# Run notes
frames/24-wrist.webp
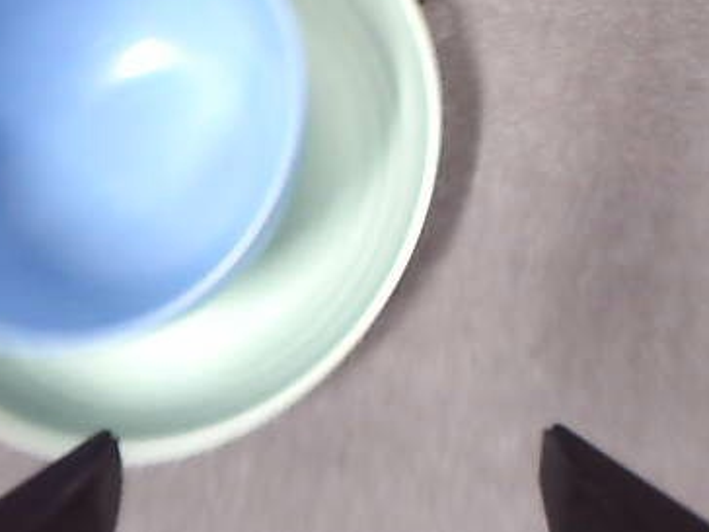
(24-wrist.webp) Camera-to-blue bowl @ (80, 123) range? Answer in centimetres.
roughly 32.1 centimeters
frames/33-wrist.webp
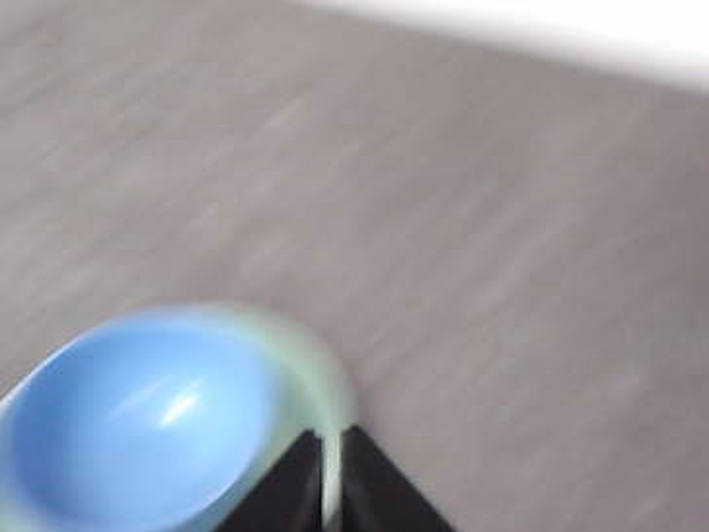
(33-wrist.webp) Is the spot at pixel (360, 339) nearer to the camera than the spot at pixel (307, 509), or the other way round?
the spot at pixel (307, 509)
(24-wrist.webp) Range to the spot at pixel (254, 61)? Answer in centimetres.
roughly 30.5 centimeters
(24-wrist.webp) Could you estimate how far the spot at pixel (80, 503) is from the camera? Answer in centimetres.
roughly 10.5 centimeters
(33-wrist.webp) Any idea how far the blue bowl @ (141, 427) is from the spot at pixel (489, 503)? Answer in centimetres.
roughly 19.2 centimeters
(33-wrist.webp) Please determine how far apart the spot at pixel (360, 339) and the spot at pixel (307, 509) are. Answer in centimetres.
roughly 45.0 centimeters
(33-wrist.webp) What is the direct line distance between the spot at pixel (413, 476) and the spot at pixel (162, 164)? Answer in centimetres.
roughly 35.4 centimeters
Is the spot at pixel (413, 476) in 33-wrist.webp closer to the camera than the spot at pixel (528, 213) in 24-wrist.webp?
nope
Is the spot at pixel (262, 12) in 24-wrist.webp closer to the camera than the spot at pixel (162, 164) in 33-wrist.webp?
yep
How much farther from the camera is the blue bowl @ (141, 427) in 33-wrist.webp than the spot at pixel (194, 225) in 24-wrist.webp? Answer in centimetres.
18.1 centimeters
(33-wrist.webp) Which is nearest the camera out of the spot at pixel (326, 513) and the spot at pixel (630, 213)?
the spot at pixel (326, 513)
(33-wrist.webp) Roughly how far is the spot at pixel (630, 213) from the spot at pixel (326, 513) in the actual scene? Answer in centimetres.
roughly 33.0 centimeters
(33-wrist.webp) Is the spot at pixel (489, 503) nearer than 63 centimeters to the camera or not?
yep
